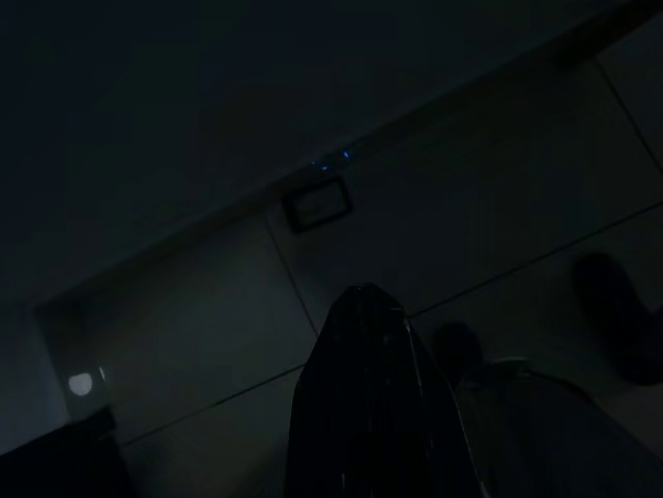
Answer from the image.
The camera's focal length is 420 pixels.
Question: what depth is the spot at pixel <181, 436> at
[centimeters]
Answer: approx. 68.5 centimeters

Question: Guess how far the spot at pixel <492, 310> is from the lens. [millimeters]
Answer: approx. 624 millimeters

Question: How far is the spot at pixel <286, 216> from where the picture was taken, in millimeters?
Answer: approx. 667 millimeters

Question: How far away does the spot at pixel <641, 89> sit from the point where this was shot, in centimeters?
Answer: approx. 61.5 centimeters

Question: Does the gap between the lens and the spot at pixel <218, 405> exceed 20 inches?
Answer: yes

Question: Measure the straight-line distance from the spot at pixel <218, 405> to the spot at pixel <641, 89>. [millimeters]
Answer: approx. 820 millimeters

